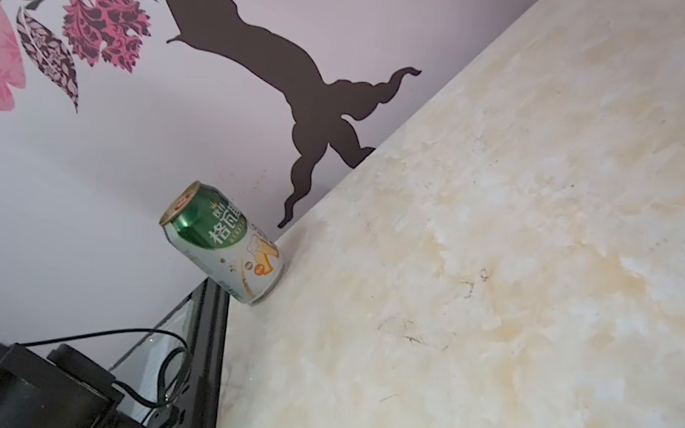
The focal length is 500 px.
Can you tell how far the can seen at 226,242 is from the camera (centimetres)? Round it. About 47 cm.
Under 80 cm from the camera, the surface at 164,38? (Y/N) Y.
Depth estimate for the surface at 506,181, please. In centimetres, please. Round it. About 35 cm.
